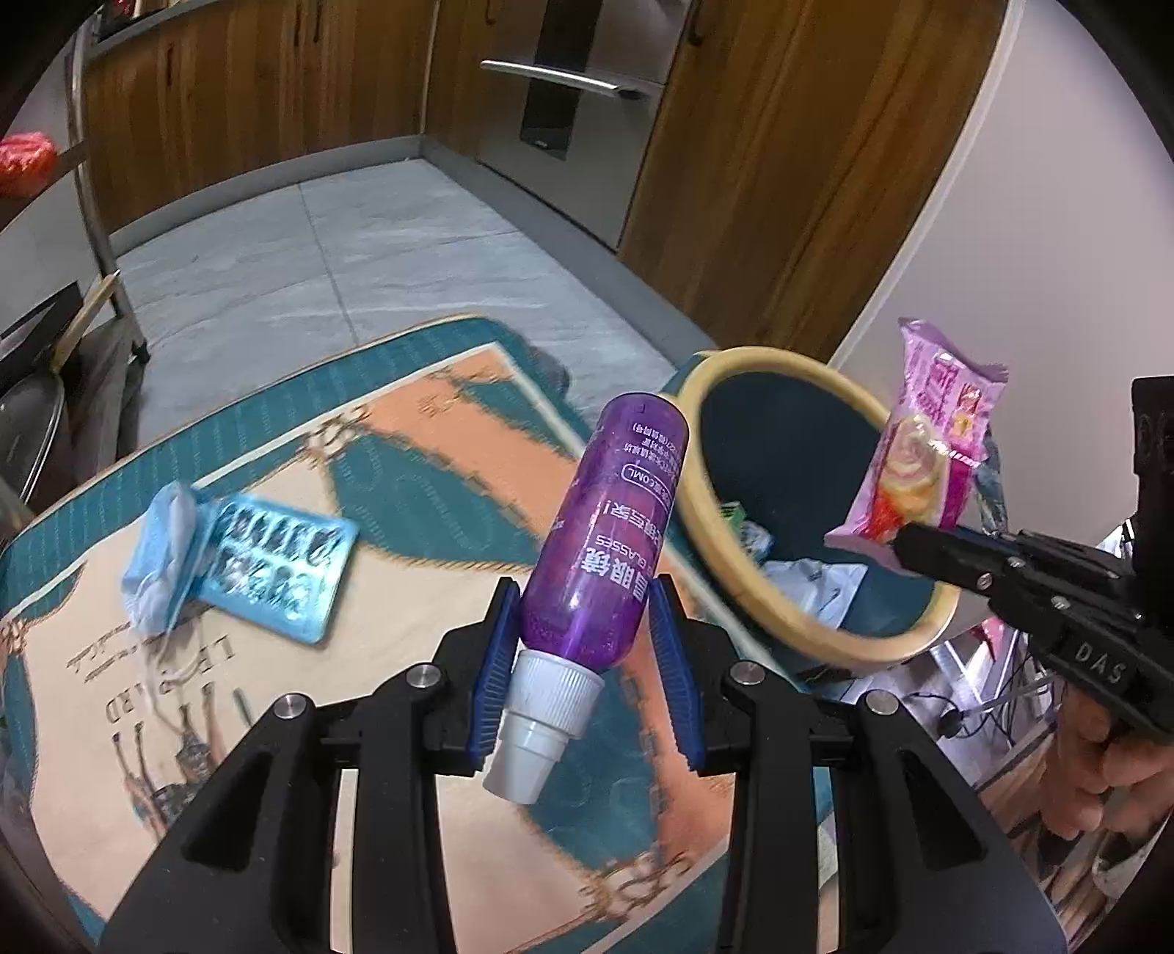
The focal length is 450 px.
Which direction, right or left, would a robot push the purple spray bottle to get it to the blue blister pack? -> Left.
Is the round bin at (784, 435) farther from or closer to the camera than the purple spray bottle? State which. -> Farther.
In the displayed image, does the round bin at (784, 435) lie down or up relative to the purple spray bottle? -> Up.
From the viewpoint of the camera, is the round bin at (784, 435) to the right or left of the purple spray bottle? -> Right.
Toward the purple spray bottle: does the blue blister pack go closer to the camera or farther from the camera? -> Closer.
